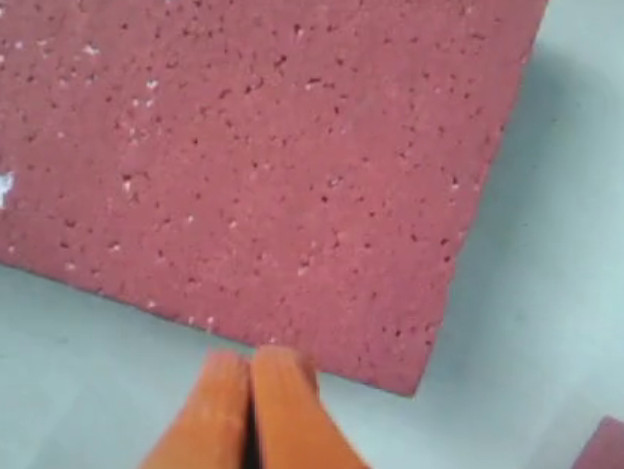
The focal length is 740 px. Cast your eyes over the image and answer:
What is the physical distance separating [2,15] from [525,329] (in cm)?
17.8

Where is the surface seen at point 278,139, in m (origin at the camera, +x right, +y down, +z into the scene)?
(-0.009, -0.024, 0.189)

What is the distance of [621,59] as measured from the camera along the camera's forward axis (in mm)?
244

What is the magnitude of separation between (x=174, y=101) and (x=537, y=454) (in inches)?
6.06

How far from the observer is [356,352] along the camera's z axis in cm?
18.8

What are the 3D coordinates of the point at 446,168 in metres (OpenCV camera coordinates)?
(0.034, -0.017, 0.191)

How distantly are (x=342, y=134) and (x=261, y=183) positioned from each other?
2.4cm

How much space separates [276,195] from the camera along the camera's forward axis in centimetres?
18.9

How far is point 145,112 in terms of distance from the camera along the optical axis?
0.618 ft

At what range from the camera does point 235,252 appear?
188 mm

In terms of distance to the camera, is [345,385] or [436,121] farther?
[345,385]

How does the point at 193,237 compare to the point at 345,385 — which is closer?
the point at 193,237

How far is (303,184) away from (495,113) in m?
0.05

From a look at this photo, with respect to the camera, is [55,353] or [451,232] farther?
[55,353]

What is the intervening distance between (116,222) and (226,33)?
0.184ft

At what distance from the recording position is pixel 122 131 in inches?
7.41

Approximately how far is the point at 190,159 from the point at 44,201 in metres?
0.04

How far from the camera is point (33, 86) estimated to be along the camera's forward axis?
188 millimetres

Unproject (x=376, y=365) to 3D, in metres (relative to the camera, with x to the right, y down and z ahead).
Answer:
(0.016, 0.033, 0.188)

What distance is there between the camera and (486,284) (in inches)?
9.41

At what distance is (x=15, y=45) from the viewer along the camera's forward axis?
0.617 feet
